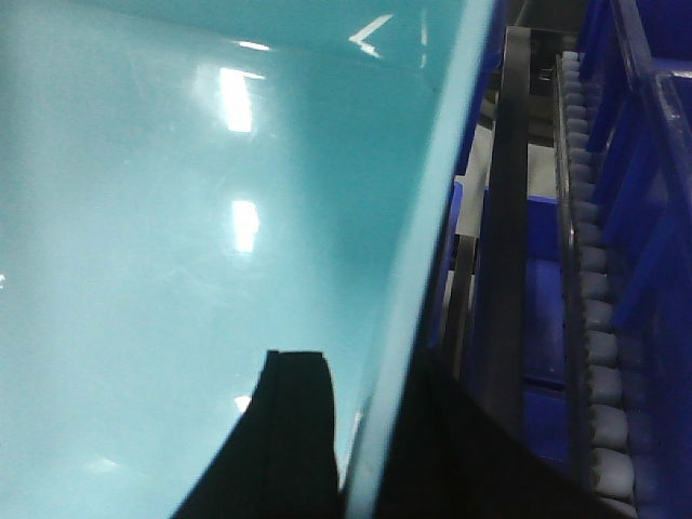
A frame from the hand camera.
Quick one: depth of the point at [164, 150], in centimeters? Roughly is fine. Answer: 21 centimeters, roughly.
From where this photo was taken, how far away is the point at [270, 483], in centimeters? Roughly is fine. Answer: Estimated at 7 centimeters.
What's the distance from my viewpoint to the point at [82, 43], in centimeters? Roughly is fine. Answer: The depth is 21 centimeters.
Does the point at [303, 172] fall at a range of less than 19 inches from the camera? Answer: yes
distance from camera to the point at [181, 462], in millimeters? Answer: 186 millimeters.
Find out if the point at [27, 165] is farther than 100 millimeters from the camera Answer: yes
